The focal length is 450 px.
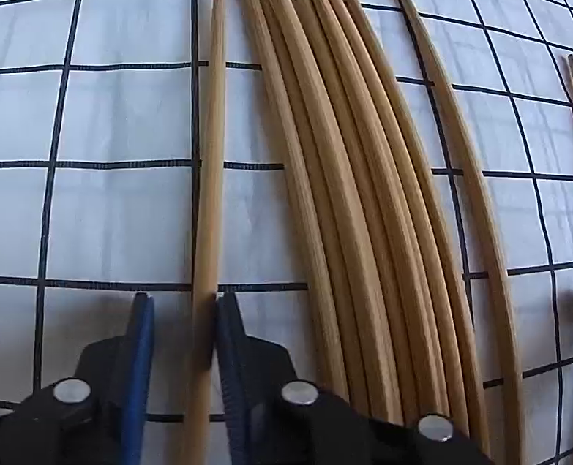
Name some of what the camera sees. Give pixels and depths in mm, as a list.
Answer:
- white checked cloth [54, 113]: 132 mm

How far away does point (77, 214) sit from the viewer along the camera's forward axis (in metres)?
0.125

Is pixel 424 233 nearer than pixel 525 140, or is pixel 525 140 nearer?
pixel 424 233

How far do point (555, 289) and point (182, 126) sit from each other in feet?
0.518

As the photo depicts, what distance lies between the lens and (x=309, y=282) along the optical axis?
0.441 ft

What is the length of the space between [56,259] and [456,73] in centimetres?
17.1

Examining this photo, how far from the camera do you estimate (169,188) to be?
0.438 feet

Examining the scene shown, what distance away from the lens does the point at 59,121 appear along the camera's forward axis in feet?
0.431

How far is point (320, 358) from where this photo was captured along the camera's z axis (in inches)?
5.09

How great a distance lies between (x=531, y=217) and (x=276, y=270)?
0.359ft

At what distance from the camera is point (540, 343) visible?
0.151 m

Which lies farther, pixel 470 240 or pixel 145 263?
pixel 470 240

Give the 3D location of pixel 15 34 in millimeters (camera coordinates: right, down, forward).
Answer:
(-102, -76, 136)

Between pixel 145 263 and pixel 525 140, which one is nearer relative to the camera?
pixel 145 263

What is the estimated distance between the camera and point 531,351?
0.149 metres

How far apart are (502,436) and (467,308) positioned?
5.1 centimetres

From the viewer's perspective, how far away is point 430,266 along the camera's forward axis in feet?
0.466

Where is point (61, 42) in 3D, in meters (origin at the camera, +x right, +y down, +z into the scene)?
(-0.081, -0.071, 0.139)
